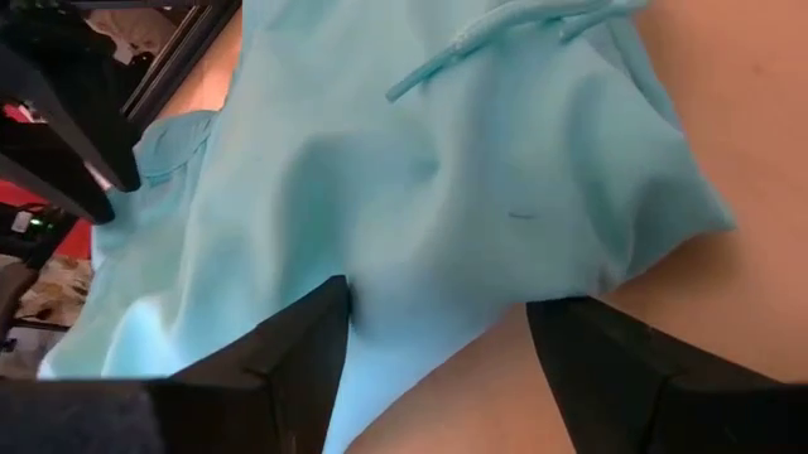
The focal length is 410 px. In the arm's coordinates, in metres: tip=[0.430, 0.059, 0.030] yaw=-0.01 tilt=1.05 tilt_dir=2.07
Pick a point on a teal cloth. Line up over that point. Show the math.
Teal cloth: at (493, 193)
Spot straight below the gripper: (443, 297)
Gap right in the image ≈ 0.022 m
Gap up in the image ≈ 0.020 m
Image right, in the arm's axes = (cos(yaw), sin(yaw)) = (cos(-0.01), sin(-0.01)) = (1.000, -0.010)
Image up, in the arm's axes = (-sin(yaw), cos(yaw)) = (0.010, 1.000)
Move = gap right * image right + gap up * image up = 0.022 * (1.000, -0.010) + 0.020 * (0.010, 1.000) = (0.022, 0.020) m
Target = tip + move = (0.430, 0.059) + (0.022, 0.020) = (0.452, 0.079) m
Distance to move = sqrt(0.022^2 + 0.020^2) = 0.030 m
Already lined up (within 0.02 m)? 0.030 >= 0.02, so no
